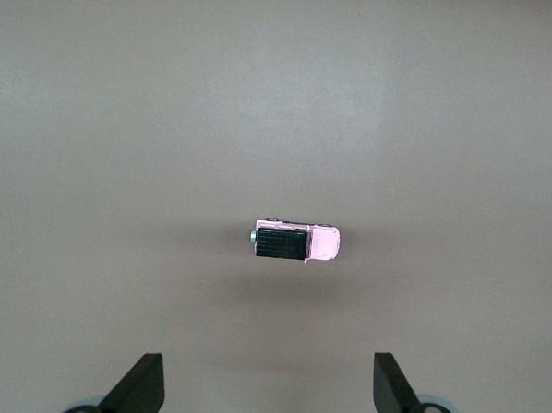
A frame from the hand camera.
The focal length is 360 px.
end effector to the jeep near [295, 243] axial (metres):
0.299
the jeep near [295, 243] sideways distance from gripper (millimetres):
15 to the right
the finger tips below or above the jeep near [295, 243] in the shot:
below
